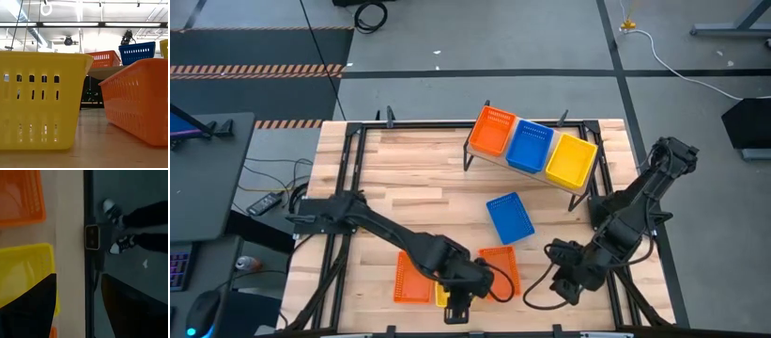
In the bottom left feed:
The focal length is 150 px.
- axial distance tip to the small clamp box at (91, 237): 165 millimetres
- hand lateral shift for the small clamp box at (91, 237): right: 31 millimetres
